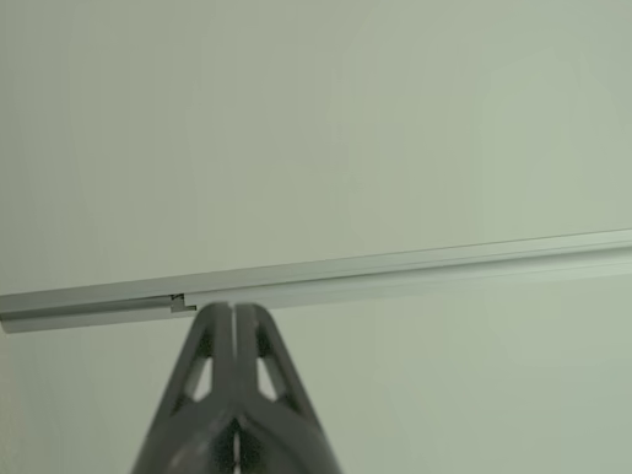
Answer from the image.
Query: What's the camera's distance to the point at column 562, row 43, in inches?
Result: 22.1
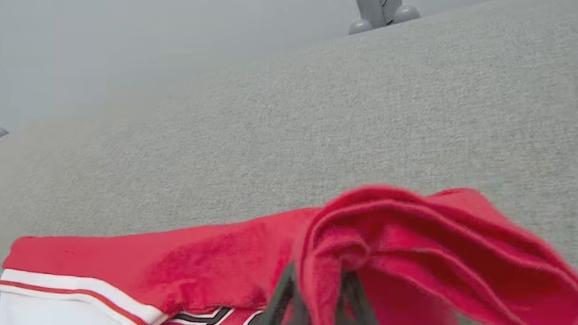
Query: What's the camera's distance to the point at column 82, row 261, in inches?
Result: 10.5
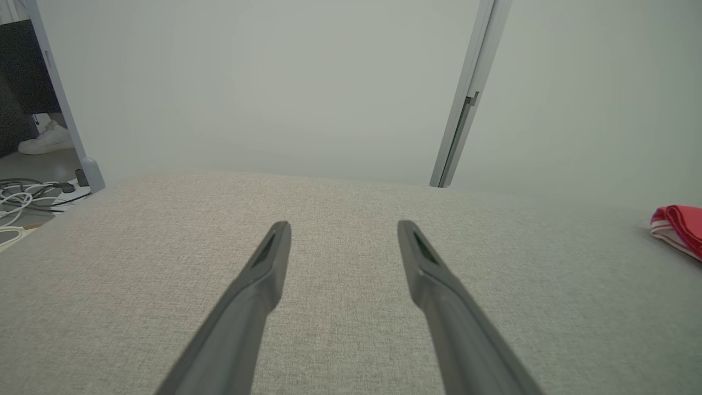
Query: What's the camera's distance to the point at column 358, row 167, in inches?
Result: 28.7
